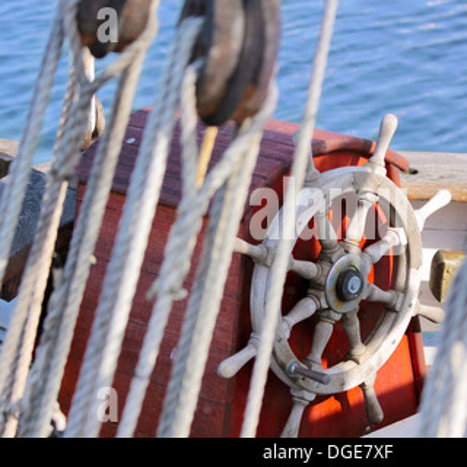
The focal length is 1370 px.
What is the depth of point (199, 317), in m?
2.384
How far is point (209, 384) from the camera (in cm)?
310.9
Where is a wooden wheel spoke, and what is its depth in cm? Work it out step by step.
Pixel: (359, 219)
Edge pixels: (350, 244), (369, 191)
Apparent size = √((369 - 350)² + (244 - 191)²) = 56 px
True size ≈ 13.4 cm
Distance = focal length × true size / apparent size = 1370 × 13.4 / 56 = 327.8 cm
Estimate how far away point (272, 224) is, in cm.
310.3
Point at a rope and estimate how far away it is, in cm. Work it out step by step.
Pixel: (130, 242)
Edge pixels: (78, 435), (191, 18)
Apparent size = √((191 - 78)² + (435 - 18)²) = 432 px
True size ≈ 74.4 cm
Distance = focal length × true size / apparent size = 1370 × 74.4 / 432 = 235.9 cm
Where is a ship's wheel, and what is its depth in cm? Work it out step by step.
Pixel: (342, 279)
Edge pixels: (292, 434), (391, 116)
Apparent size = √((391 - 292)² + (434 - 116)²) = 333 px
True size ≈ 80.2 cm
Distance = focal length × true size / apparent size = 1370 × 80.2 / 333 = 330.0 cm
